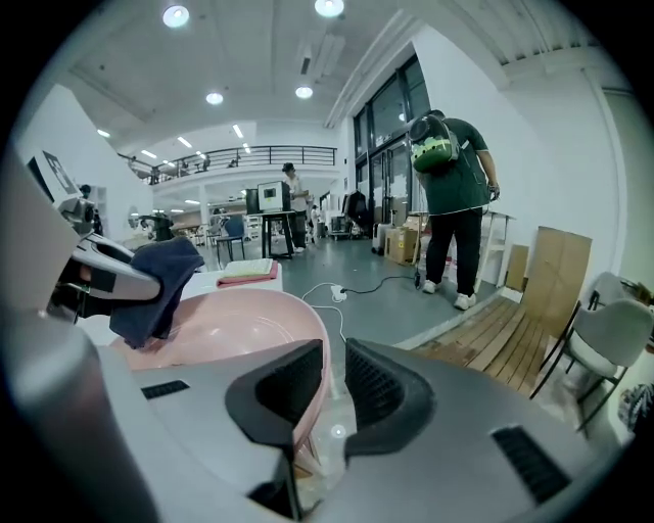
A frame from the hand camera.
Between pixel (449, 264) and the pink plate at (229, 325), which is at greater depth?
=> Pixel (449, 264), by depth.
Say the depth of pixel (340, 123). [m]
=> It's 4.84m away.
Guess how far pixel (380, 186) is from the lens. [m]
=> About 3.95m from the camera.
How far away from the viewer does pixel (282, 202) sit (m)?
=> 2.21m or so.
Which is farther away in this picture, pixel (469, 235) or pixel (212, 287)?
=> Pixel (469, 235) is deeper.
